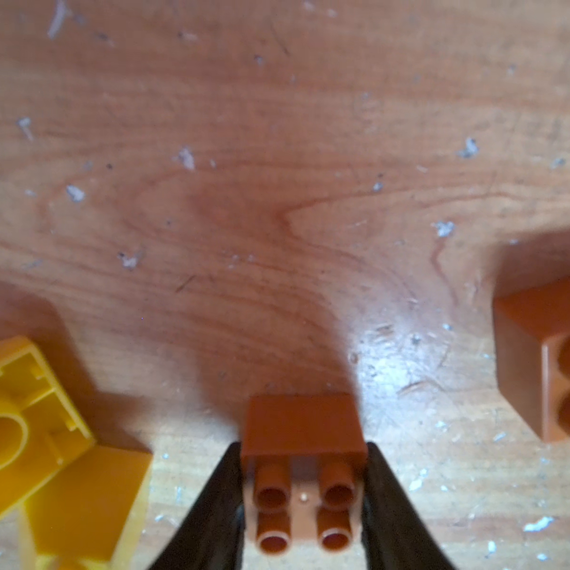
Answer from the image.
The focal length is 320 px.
| the brown brick at (300, 424)_width | 2.9 centimetres |
| viewer distance to the brown brick at (300, 424) | 8.6 centimetres |
